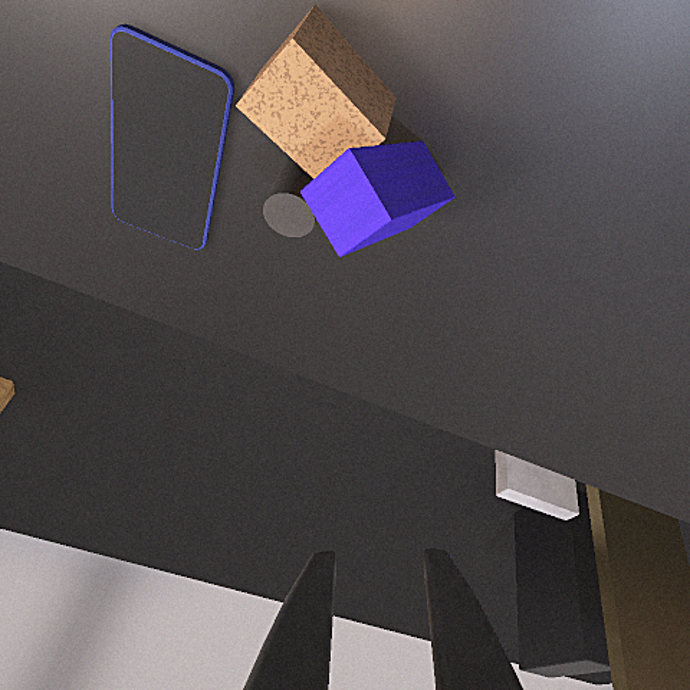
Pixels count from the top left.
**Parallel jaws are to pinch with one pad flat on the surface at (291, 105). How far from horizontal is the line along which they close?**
90°.

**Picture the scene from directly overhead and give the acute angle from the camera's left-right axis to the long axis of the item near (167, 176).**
71°.

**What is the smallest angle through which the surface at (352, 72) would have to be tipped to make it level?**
90°.

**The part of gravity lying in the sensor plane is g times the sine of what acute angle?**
50°.

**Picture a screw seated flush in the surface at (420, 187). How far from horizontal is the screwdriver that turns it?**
0°.

